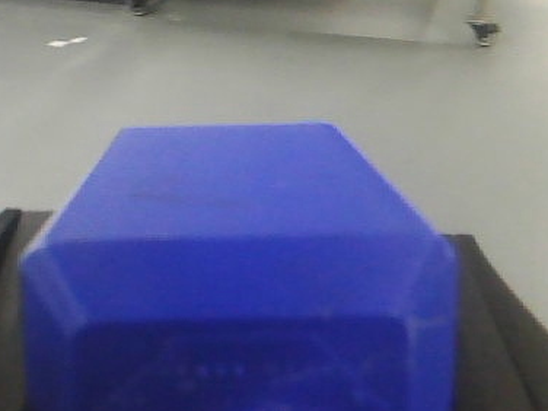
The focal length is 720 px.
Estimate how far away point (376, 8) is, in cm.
295.5
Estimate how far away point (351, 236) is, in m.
0.078
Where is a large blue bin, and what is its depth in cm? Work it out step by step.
Position in the image: (241, 302)
Endpoints: (24, 311), (455, 311)
Size in pixels = 455 - 24 = 431 px
Real size ≈ 4.4 cm
Distance = focal length · real size / size in pixels = 720 · 4.4 / 431 = 7.4 cm
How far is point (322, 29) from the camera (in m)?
2.795
